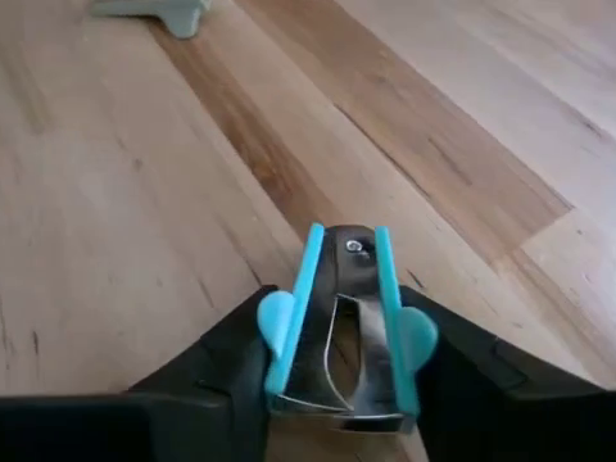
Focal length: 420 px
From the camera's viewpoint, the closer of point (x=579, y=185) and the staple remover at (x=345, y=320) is the staple remover at (x=345, y=320).
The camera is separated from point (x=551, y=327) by 4 inches.
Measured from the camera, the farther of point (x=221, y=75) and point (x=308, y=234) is point (x=221, y=75).
